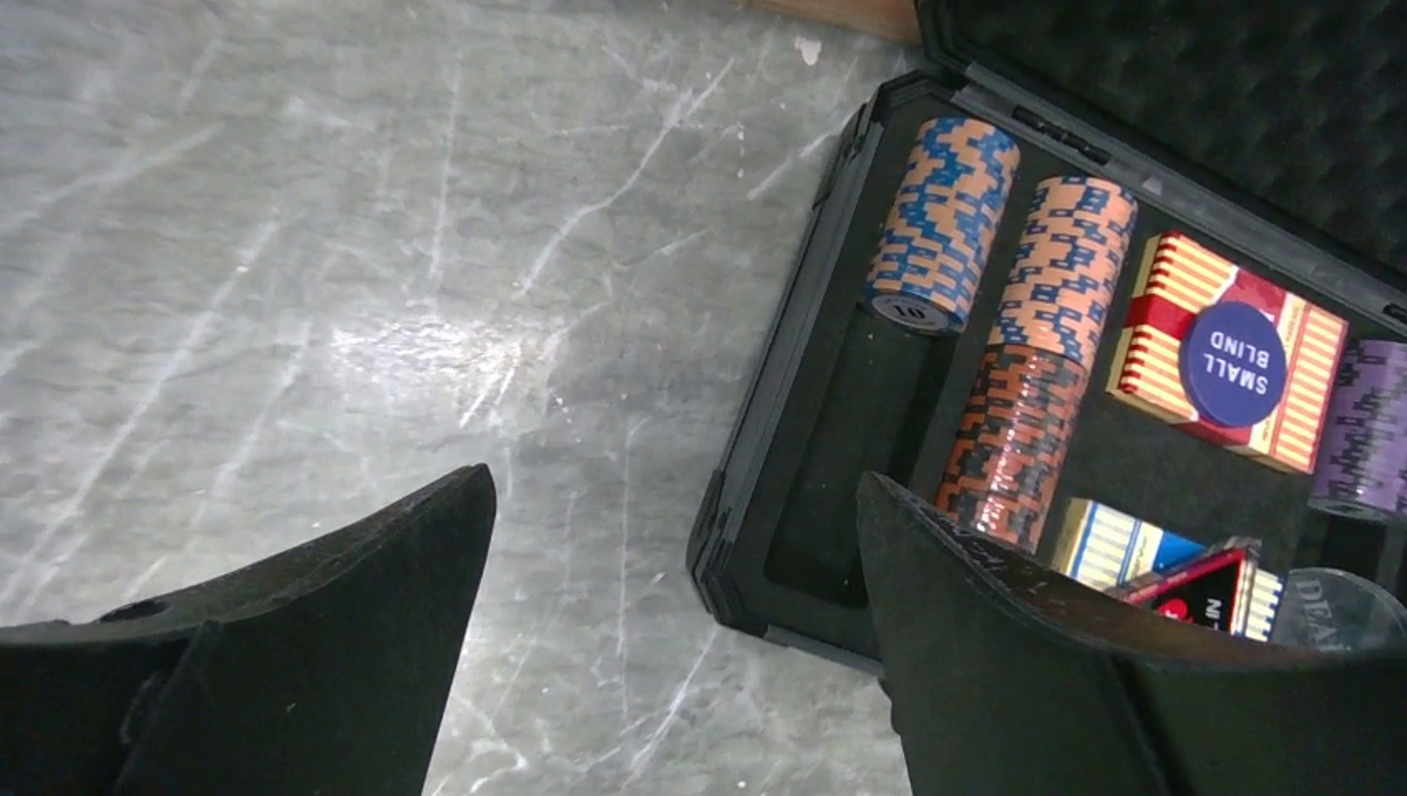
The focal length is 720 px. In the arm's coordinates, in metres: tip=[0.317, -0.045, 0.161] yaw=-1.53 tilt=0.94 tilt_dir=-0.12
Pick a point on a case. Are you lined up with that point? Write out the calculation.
Case: at (1228, 106)
Spot straight below the gripper: (613, 455)
Error right in the picture ~ 0.225 m
Error up in the picture ~ 0.135 m
Picture right, in the arm's axes = (cos(yaw), sin(yaw)) = (cos(-1.53), sin(-1.53)) = (0.041, -0.999)
Picture up, in the arm's axes = (-sin(yaw), cos(yaw)) = (0.999, 0.041)
Move = error right * picture right + error up * picture up = 0.225 * (0.041, -0.999) + 0.135 * (0.999, 0.041) = (0.144, -0.219) m
Target = tip + move = (0.317, -0.045) + (0.144, -0.219) = (0.461, -0.264) m
Length of the move = sqrt(0.144**2 + (-0.219)**2) = 0.262 m
Lined up (within 0.02 m)? 0.262 >= 0.02, so no
